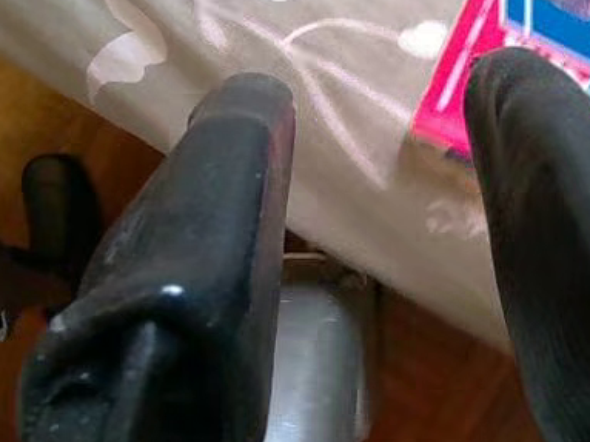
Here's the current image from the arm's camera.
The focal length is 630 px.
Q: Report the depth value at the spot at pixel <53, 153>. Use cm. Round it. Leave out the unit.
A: 73
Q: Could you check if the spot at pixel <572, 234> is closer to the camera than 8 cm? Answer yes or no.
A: Yes.
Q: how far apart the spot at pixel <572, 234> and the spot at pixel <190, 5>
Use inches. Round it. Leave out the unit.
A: 8
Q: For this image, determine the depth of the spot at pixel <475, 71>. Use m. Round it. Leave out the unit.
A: 0.09
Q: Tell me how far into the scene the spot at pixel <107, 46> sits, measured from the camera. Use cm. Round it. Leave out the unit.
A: 26
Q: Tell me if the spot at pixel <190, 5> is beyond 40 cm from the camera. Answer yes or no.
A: No.
